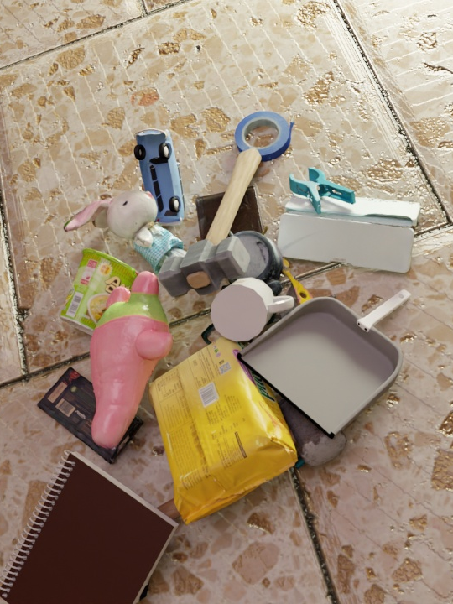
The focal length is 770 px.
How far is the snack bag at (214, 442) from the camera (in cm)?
97.5
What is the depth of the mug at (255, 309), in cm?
104.1
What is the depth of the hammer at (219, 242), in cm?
111.8
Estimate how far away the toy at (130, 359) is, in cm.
102.9
